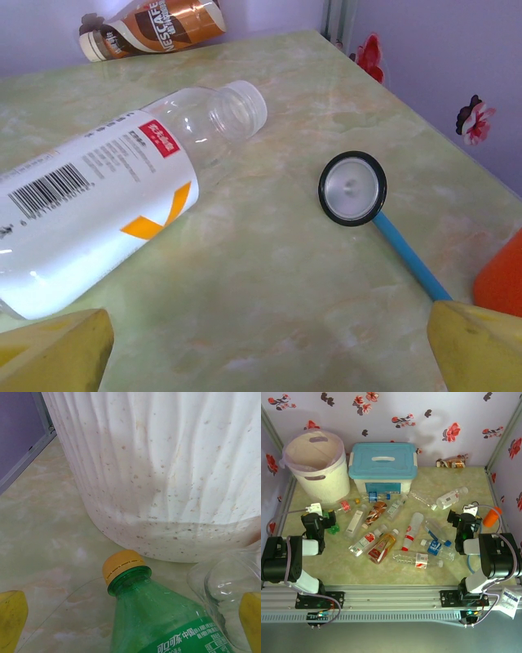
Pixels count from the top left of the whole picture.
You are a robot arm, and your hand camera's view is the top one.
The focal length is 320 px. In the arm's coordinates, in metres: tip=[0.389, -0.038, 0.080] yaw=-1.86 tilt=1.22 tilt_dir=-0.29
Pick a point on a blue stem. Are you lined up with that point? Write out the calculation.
Blue stem: at (412, 257)
Going straight down, the gripper lands at: (271, 385)
Gap right in the image ≈ 0.079 m
Gap up in the image ≈ 0.059 m
Image right, in the arm's axes = (cos(yaw), sin(yaw)) = (cos(-1.86), sin(-1.86)) = (-0.285, -0.958)
Image up, in the arm's axes = (-sin(yaw), cos(yaw)) = (0.958, -0.285)
Move = gap right * image right + gap up * image up = 0.079 * (-0.285, -0.958) + 0.059 * (0.958, -0.285) = (0.034, -0.092) m
Target = tip + move = (0.389, -0.038) + (0.034, -0.092) = (0.423, -0.130) m
Distance to move = sqrt(0.034^2 + (-0.092)^2) = 0.098 m
Lined up (within 0.02 m)? 0.098 >= 0.02, so no
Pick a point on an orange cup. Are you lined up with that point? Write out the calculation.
Orange cup: at (501, 278)
Going straight down, the gripper lands at: (271, 385)
Gap right in the image ≈ 0.111 m
Gap up in the image ≈ 0.037 m
Image right, in the arm's axes = (cos(yaw), sin(yaw)) = (cos(-1.86), sin(-1.86)) = (-0.285, -0.958)
Image up, in the arm's axes = (-sin(yaw), cos(yaw)) = (0.958, -0.285)
Move = gap right * image right + gap up * image up = 0.111 * (-0.285, -0.958) + 0.037 * (0.958, -0.285) = (0.004, -0.117) m
Target = tip + move = (0.389, -0.038) + (0.004, -0.117) = (0.393, -0.155) m
Distance to move = sqrt(0.004^2 + (-0.117)^2) = 0.117 m
Lined up (within 0.02 m)? 0.117 >= 0.02, so no
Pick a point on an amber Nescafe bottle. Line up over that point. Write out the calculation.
Amber Nescafe bottle: at (155, 29)
Going straight down, the gripper lands at: (271, 385)
Gap right in the image ≈ -0.117 m
Gap up in the image ≈ 0.329 m
Image right, in the arm's axes = (cos(yaw), sin(yaw)) = (cos(-1.86), sin(-1.86)) = (-0.285, -0.958)
Image up, in the arm's axes = (-sin(yaw), cos(yaw)) = (0.958, -0.285)
Move = gap right * image right + gap up * image up = -0.117 * (-0.285, -0.958) + 0.329 * (0.958, -0.285) = (0.349, 0.018) m
Target = tip + move = (0.389, -0.038) + (0.349, 0.018) = (0.738, -0.020) m
Distance to move = sqrt(0.349^2 + 0.018^2) = 0.349 m
Lined up already (within 0.02 m)? 0.349 >= 0.02, so no
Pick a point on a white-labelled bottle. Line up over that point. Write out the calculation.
White-labelled bottle: at (106, 204)
Going straight down, the gripper lands at: (271, 385)
Gap right in the image ≈ -0.075 m
Gap up in the image ≈ 0.063 m
Image right, in the arm's axes = (cos(yaw), sin(yaw)) = (cos(-1.86), sin(-1.86)) = (-0.285, -0.958)
Image up, in the arm's axes = (-sin(yaw), cos(yaw)) = (0.958, -0.285)
Move = gap right * image right + gap up * image up = -0.075 * (-0.285, -0.958) + 0.063 * (0.958, -0.285) = (0.082, 0.054) m
Target = tip + move = (0.389, -0.038) + (0.082, 0.054) = (0.471, 0.016) m
Distance to move = sqrt(0.082^2 + 0.054^2) = 0.098 m
Lined up already (within 0.02 m)? 0.098 >= 0.02, so no
